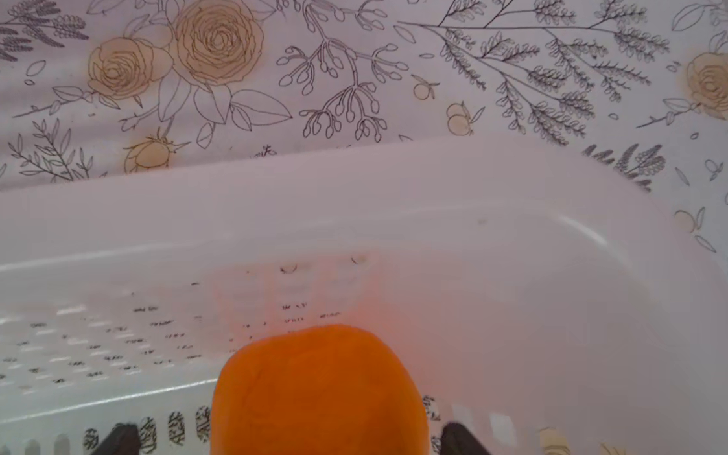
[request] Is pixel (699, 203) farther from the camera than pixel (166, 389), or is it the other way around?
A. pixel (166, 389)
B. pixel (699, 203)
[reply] B.
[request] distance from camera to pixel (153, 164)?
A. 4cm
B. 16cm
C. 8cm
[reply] B.
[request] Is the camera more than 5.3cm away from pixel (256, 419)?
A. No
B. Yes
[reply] B.
